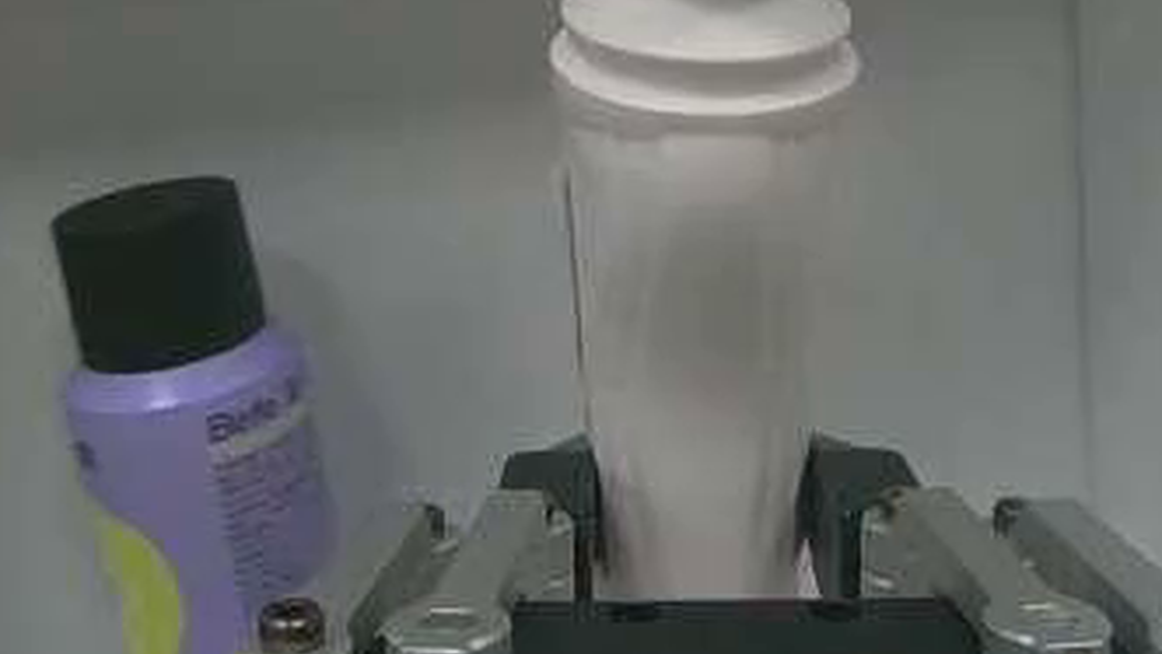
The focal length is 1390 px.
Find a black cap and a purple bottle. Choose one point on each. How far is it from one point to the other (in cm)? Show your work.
Black cap: at (155, 260), depth ≈ 24.4 cm
Purple bottle: at (187, 393), depth ≈ 24.5 cm
Offset in the image plane ≈ 2.4 cm
Depth offset = 24.5 - 24.4 = 0.1 cm
Straight-line distance = √(offset in the image plane² + depth offset²) = √(2.4² + 0.1²) = 2.4 cm
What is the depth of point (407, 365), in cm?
30.9
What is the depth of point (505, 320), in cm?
31.0
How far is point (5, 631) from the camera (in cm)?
31.2
